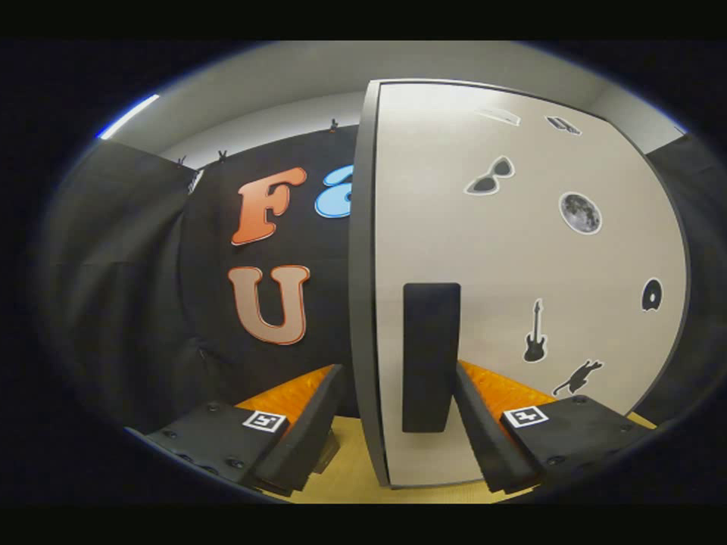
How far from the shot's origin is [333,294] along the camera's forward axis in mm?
658

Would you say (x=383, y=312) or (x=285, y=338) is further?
(x=285, y=338)

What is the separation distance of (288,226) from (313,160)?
288 millimetres

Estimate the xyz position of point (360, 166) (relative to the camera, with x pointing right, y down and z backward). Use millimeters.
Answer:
(-4, -98, -185)

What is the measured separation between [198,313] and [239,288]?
0.239 meters

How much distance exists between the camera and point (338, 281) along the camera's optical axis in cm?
65.7

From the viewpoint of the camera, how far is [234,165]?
84.6 centimetres

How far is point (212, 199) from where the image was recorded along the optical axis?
829 mm

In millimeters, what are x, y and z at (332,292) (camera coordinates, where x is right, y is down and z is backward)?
(-83, 61, -659)

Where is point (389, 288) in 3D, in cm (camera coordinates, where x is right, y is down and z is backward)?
(1.9, 1.4, -18.0)

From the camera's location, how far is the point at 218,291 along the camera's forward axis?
30.10 inches

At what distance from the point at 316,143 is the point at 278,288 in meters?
0.597

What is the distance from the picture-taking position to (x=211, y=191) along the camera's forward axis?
0.839m

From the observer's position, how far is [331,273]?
0.665 metres

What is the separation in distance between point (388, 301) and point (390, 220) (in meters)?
0.070

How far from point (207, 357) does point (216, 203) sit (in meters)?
0.661

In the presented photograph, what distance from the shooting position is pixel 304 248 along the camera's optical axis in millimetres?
696

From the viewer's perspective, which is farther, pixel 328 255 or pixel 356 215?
pixel 328 255

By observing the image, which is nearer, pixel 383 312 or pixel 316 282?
pixel 383 312

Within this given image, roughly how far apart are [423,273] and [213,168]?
114.5 cm

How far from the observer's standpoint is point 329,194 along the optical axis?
705mm
